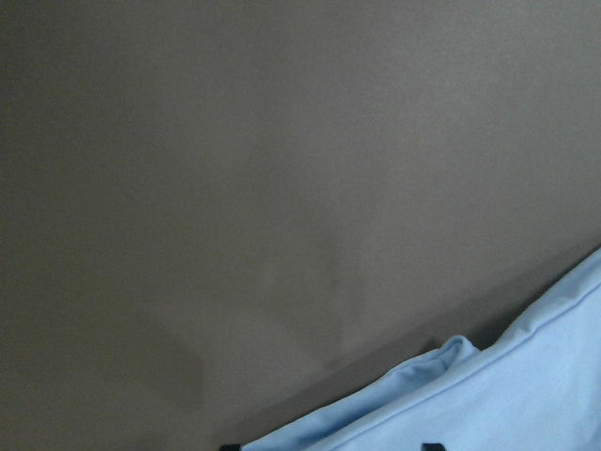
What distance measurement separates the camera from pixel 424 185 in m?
0.199

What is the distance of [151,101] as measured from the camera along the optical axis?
162mm

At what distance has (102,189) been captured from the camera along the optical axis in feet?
0.522

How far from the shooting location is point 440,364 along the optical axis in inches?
7.80

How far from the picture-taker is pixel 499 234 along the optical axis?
213 millimetres

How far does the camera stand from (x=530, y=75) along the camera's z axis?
213 mm

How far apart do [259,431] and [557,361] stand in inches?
6.02

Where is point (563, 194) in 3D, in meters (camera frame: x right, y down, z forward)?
(0.135, -0.018, 0.224)

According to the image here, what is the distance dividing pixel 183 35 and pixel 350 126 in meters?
0.075

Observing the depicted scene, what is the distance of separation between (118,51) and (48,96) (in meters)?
0.029

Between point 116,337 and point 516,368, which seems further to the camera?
point 516,368

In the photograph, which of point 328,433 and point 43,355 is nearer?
point 43,355

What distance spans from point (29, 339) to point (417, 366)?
0.157 meters

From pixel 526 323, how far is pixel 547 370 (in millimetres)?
32

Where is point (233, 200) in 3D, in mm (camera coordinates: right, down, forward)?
(-27, -11, 173)

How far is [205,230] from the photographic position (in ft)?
0.561

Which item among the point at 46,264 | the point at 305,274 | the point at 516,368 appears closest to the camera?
the point at 46,264

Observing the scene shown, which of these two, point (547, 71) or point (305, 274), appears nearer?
point (305, 274)

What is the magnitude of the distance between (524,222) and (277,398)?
0.146 m

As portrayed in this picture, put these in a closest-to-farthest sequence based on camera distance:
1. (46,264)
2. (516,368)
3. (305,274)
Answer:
(46,264)
(305,274)
(516,368)

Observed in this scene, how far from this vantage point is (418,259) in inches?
7.89

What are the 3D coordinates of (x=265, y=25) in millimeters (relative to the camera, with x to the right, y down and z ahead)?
(-14, -80, 173)

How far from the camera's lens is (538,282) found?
0.223 metres
